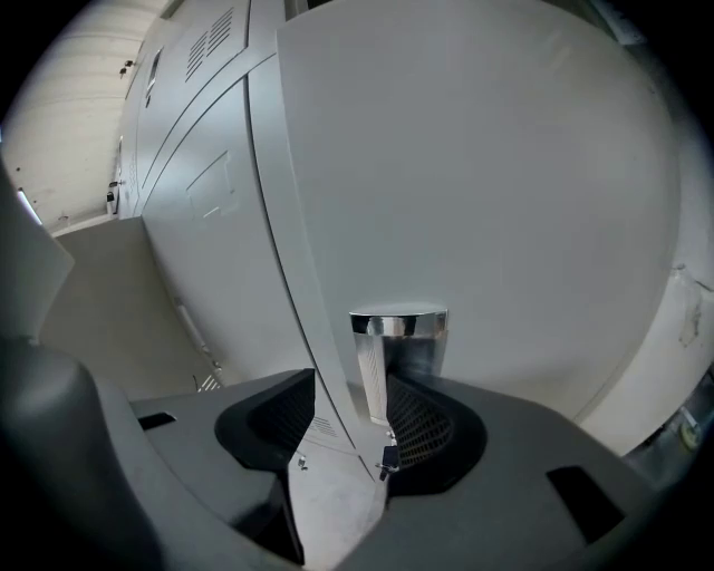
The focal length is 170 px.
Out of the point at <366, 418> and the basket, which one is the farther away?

not found

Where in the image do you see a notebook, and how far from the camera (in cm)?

notebook not visible

How far is the chrome handle from me, looking through this camera?

about 8.6 cm

